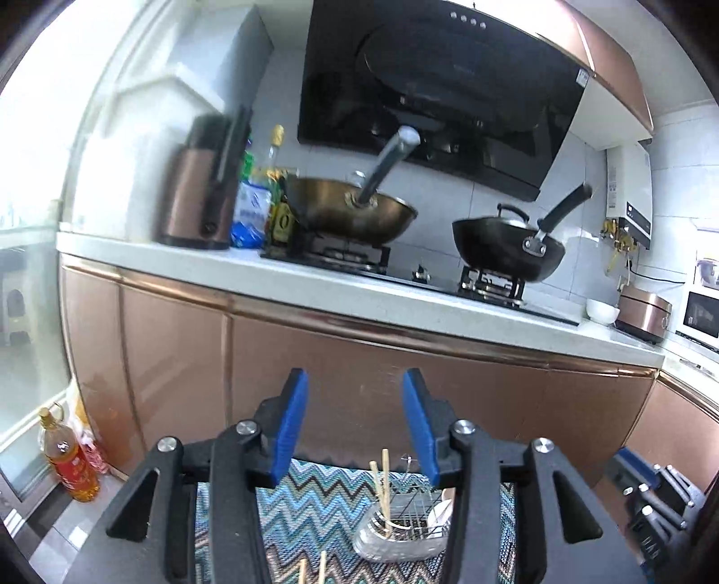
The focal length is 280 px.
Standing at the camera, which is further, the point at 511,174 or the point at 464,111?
the point at 511,174

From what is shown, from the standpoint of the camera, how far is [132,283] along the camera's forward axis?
1.258ft

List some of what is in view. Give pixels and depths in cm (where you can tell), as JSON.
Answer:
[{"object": "metal wire utensil holder", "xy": [395, 535]}, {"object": "zigzag-patterned mat", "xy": [310, 503], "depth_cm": 35.1}, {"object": "brass wok", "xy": [355, 211], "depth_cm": 53.3}, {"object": "pale spoon", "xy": [439, 512], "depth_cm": 25.2}, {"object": "black wok", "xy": [508, 247], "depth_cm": 54.1}]

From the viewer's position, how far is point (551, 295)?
3.213 feet

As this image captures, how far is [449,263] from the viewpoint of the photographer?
958mm

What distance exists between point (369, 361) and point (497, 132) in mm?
829

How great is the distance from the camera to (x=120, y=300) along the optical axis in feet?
1.281

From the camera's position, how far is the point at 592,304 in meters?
0.879

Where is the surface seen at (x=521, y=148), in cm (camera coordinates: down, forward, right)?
(-52.5, 70.5, 56.2)

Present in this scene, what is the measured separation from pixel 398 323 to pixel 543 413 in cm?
38.8

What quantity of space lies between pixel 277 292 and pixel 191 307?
0.521 feet

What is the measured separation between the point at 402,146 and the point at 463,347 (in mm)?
306

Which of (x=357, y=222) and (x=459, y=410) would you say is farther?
(x=357, y=222)

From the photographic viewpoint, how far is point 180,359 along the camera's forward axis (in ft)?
1.356

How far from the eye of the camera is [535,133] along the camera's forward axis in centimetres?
64.0

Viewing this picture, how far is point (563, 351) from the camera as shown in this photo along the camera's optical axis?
401mm

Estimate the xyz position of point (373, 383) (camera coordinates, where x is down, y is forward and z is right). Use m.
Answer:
(0.127, 0.417, 0.028)

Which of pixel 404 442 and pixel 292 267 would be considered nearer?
pixel 292 267
